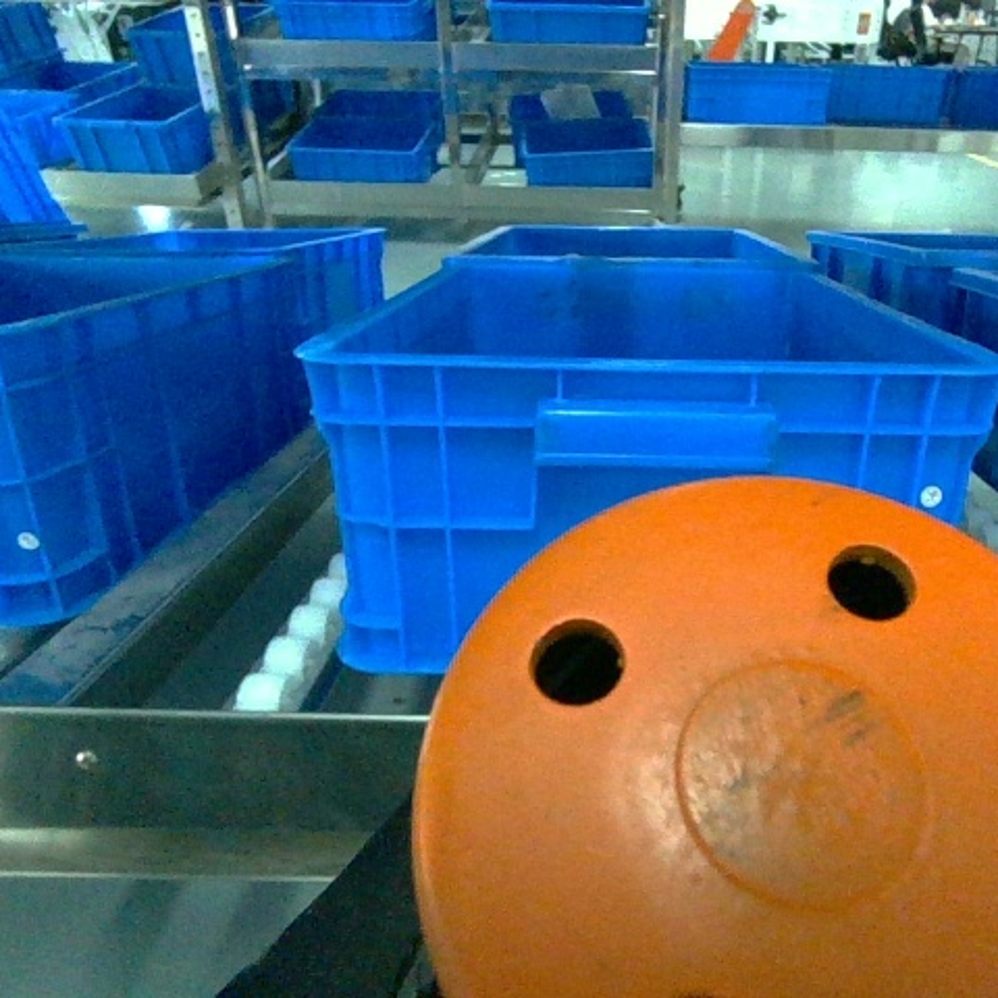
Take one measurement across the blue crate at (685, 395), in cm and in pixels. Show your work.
Real size ≈ 32.1 cm
Edges: (337, 497), (926, 326)
Size in pixels = √((926 − 337)² + (497 − 326)²) = 613 px
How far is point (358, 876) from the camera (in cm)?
8.0
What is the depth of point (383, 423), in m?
0.365
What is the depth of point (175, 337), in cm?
55.6
